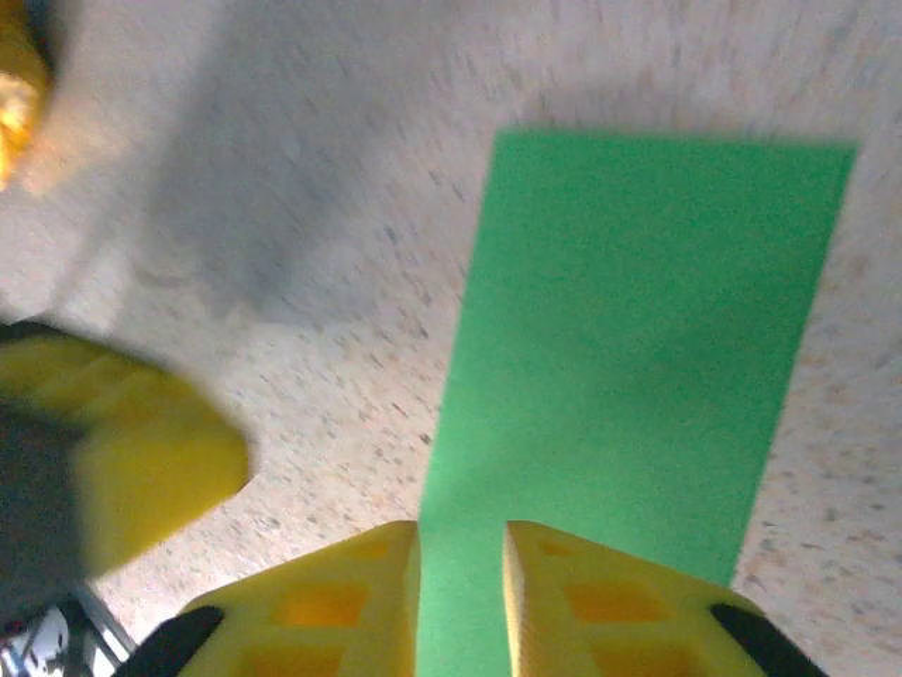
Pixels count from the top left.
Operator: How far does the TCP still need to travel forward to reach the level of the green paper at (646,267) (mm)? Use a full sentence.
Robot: Only counting the approach direction, the green paper at (646,267) is forward of the fingertip plane by 75 mm.
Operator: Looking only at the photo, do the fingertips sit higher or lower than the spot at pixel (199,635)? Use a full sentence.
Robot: In the photo, the fingertips appear higher than the spot at pixel (199,635).
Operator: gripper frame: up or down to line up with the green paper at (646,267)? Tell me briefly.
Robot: It's up.
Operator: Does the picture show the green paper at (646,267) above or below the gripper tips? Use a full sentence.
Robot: The green paper at (646,267) appears above the gripper tips in the picture.
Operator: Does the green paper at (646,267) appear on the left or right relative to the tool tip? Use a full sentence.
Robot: Aligning the TCP with the green paper at (646,267) requires a shift to the right.
